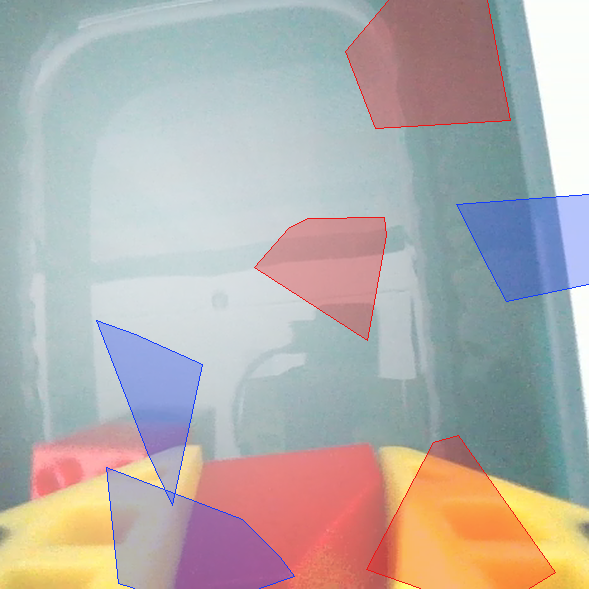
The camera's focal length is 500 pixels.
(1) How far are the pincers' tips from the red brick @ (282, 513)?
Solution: 1.5 cm
